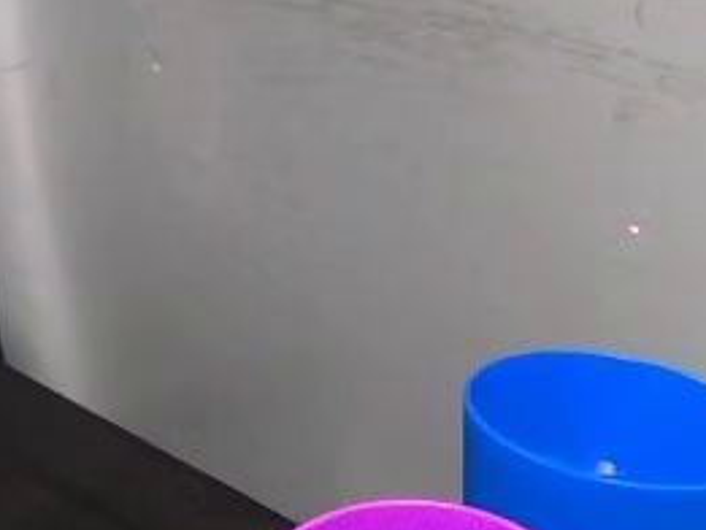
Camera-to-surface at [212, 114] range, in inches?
Roughly 32.3 inches.

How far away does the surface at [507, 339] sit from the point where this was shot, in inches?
The surface at [507, 339] sits about 28.7 inches away.

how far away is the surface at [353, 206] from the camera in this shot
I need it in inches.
I'd say 30.3 inches.

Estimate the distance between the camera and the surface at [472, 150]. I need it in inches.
It's roughly 27.2 inches from the lens.

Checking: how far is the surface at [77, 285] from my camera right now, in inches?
Roughly 40.3 inches from the viewpoint.

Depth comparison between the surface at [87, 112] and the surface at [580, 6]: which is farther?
The surface at [87, 112] is further.

